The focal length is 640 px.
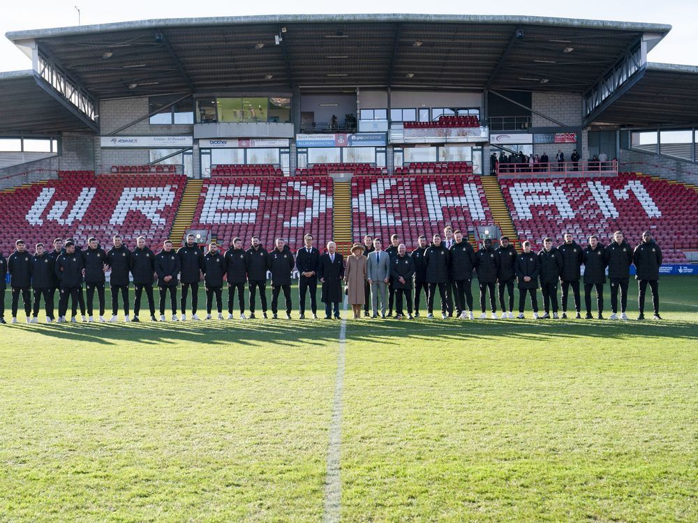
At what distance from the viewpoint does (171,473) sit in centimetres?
448

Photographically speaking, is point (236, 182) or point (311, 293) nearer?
point (311, 293)

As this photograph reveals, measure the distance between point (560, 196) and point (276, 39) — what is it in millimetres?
16684

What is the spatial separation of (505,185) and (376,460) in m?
32.3

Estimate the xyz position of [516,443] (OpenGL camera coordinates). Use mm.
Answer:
(1308, -1428, -5023)

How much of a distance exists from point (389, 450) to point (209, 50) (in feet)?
96.5

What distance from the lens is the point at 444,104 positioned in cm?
3741

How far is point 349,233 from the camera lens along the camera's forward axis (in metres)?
31.8

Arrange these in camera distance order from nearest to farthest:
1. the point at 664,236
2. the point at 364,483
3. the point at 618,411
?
the point at 364,483
the point at 618,411
the point at 664,236

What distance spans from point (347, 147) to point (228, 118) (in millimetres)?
7064

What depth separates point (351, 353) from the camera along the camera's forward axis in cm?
919

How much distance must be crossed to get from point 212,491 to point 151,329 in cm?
865

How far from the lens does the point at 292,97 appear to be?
121 feet

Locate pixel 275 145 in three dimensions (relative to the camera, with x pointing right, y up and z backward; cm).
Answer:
(-424, 669, -3697)

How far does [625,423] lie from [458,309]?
827 cm

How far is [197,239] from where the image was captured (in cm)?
3023

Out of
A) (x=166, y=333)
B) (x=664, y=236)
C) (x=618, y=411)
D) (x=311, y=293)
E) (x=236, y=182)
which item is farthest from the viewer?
(x=236, y=182)

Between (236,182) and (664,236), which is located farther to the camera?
(236,182)

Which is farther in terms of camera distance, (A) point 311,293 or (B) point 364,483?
(A) point 311,293

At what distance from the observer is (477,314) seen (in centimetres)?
1448

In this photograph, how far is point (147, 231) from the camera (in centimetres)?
3184

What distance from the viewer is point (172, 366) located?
8375 mm

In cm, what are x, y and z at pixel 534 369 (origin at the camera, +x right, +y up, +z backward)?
(227, -133, -786)
